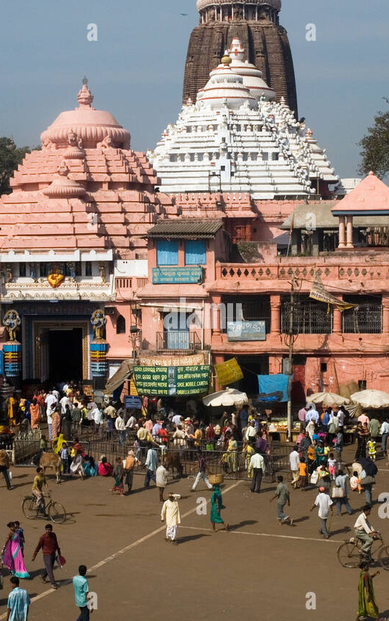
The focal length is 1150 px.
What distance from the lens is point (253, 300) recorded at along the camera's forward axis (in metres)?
35.1

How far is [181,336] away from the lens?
35123 millimetres

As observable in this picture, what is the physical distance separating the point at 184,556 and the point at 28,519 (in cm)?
424

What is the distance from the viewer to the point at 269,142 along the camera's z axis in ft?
213

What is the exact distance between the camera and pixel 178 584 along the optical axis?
19489 mm

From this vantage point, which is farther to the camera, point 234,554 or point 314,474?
point 314,474

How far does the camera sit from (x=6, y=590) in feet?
64.5

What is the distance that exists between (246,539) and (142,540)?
80.6 inches

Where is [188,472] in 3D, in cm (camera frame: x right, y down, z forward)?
(-15, 399, 2813)

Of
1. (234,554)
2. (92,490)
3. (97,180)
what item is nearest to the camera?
(234,554)

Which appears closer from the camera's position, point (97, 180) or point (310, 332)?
point (310, 332)

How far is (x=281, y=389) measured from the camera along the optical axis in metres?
33.3

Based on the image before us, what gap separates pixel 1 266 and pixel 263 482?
51.9 feet

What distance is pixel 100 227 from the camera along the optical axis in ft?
138

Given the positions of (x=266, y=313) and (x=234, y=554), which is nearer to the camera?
(x=234, y=554)

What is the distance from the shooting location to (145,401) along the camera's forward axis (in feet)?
107

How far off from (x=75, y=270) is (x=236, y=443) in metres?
13.0

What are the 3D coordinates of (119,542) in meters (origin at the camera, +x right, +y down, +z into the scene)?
(-1.47, 4.52, 22.19)

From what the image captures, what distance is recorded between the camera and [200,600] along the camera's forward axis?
18515 mm

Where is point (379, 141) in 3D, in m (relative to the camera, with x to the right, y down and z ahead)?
(9.94, -9.03, 61.76)

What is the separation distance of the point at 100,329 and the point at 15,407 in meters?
4.82

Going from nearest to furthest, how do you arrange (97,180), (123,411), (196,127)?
(123,411) → (97,180) → (196,127)

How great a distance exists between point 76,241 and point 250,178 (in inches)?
974
